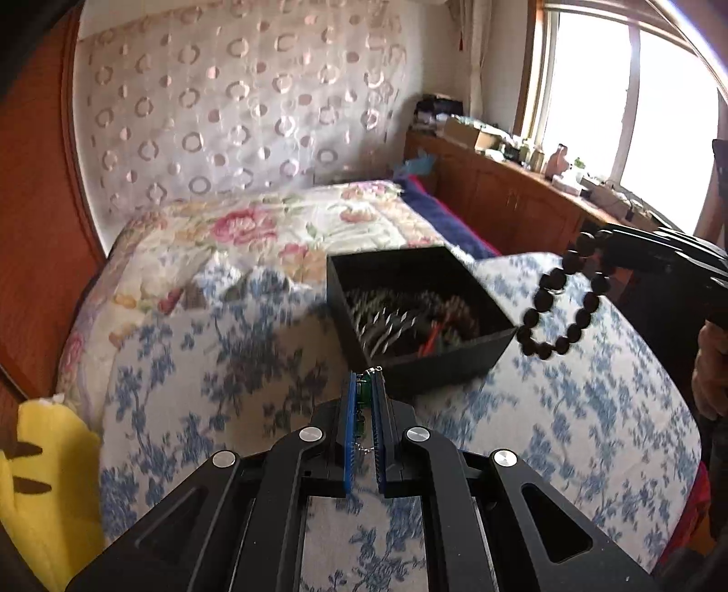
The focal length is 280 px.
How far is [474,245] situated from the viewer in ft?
3.253

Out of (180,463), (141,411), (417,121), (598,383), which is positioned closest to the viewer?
(180,463)

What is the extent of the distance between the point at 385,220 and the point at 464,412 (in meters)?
0.967

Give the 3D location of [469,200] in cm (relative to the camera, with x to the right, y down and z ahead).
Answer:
(66.8, -61.0, 162.7)

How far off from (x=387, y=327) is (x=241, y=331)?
0.137 m

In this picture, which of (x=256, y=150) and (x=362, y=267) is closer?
(x=362, y=267)

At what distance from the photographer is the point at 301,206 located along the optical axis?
44.66 inches

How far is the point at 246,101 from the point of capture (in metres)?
1.376

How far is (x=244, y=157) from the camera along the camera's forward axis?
162.6 cm

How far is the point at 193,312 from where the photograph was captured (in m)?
0.257

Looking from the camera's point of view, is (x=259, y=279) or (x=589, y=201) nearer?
(x=259, y=279)

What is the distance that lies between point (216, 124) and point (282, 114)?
17.53 inches

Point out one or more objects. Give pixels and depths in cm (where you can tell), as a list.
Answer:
- yellow cushion (45, 492)
- dark beaded bracelet (562, 305)
- black box (423, 360): 17.4 cm
- blue-flowered cover (191, 365): 21.1 cm
- cluttered wooden sideboard (524, 200): 125.5 cm

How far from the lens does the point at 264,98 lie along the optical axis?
1.418 m

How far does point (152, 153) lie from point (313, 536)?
82.26 inches

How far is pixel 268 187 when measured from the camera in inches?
72.21

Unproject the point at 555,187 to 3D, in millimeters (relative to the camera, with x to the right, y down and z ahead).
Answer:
(974, -568, 1113)

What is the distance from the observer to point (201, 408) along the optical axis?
182 millimetres
